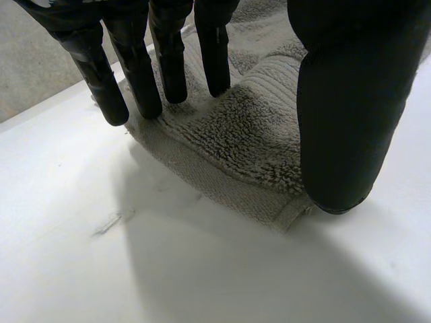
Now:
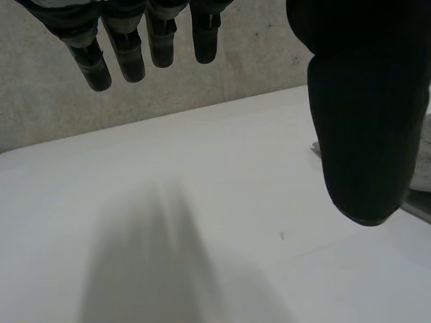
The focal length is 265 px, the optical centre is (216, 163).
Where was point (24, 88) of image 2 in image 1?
out of view
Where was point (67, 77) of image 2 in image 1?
[19, 33]
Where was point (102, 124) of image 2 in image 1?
[75, 76]
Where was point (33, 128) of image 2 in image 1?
[7, 99]
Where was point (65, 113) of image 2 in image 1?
[33, 74]
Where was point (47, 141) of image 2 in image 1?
[27, 109]
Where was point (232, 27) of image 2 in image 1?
out of view
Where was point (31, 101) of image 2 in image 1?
out of view
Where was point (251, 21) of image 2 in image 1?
out of view
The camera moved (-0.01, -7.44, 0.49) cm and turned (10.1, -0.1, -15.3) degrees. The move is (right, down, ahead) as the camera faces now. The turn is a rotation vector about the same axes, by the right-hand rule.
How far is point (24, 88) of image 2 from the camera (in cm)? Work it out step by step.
In image 1: out of view, so can't triangulate
Depth by eye ≈ 55.7 cm
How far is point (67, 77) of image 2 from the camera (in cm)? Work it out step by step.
In image 1: (19, 33)
Lens distortion: small
Without the rotation = (19, 33) rotated by (-10.1, 0.1, 15.3) degrees = (67, 44)
Disparity in y = 44 - 77 = -33 px
Pixels from centre = 44 - 163 = -119 px
Depth = (focal length * move down - pixels from centre * move ahead) / disparity = (265 * (-7.44) - (-119) * 0.49) / (-33) = (-1971.6 - (-58.31)) / (-33) = -1913.29 / (-33) = 58.0 cm
